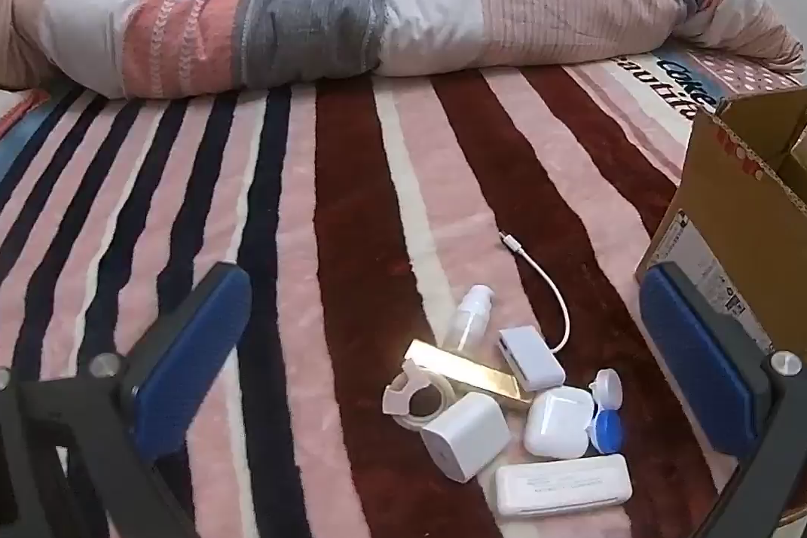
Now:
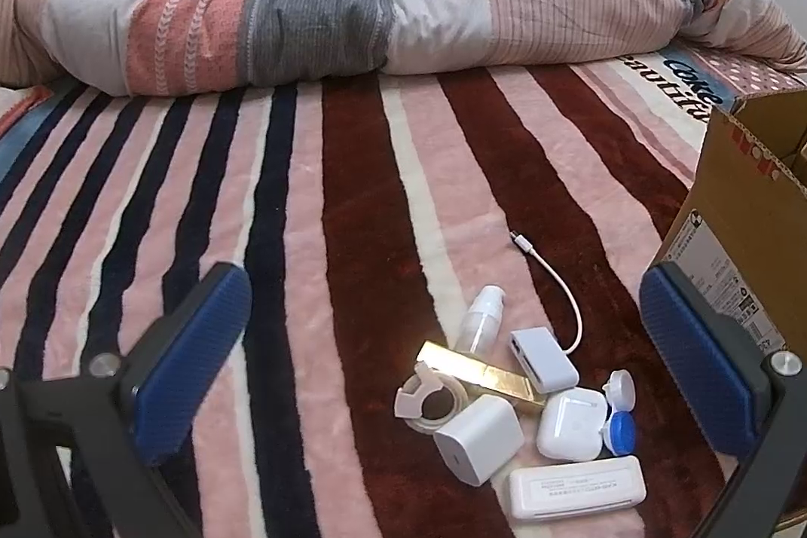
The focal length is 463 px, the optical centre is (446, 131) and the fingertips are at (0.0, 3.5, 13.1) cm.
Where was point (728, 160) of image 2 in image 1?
[713, 160]
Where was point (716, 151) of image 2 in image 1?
[701, 152]
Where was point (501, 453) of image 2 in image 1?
[488, 450]
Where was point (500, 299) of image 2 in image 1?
[488, 298]
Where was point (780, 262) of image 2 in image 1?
[765, 262]
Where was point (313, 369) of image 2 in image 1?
[303, 366]
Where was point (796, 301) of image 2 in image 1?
[784, 300]
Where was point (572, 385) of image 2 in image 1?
[558, 383]
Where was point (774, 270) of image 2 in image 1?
[760, 269]
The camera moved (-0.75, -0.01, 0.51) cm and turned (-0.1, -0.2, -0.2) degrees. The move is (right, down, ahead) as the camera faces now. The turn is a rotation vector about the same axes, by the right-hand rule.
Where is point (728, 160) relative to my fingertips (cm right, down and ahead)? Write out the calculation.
Match in image 1: (713, 160)
Lens distortion: too large to triangulate
Depth ≈ 23.8 cm
Right of the camera ≈ 16.7 cm
Down from the camera ≈ 1.7 cm
From the fingertips = (right, down, depth) - fingertips = (16.7, 1.7, 23.8) - (0.0, 3.5, 13.1) = (16.7, -1.8, 10.7) cm
Is that point where the fingertips would close? no
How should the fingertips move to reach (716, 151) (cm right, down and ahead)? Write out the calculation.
Match in image 1: (701, 152)
Lens distortion: too large to triangulate
Depth ≈ 24.9 cm
Right of the camera ≈ 16.5 cm
Down from the camera ≈ 1.3 cm
From the fingertips = (right, down, depth) - fingertips = (16.5, 1.3, 24.9) - (0.0, 3.5, 13.1) = (16.5, -2.2, 11.8) cm
Is that point where the fingertips would close? no
